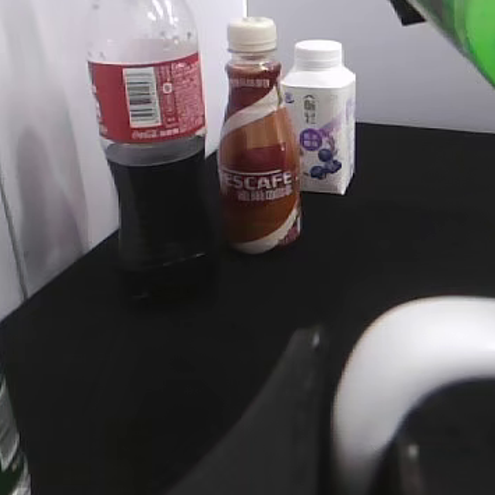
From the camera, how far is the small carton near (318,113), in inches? ~20.2 in.
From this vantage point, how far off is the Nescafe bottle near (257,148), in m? ~0.427 m.
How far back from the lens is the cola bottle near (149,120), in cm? ~35.5 cm.
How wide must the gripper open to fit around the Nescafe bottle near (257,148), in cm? ~4.7 cm.
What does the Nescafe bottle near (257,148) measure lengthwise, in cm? ~14.7 cm.
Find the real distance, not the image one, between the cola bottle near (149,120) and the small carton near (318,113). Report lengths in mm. ~182 mm.
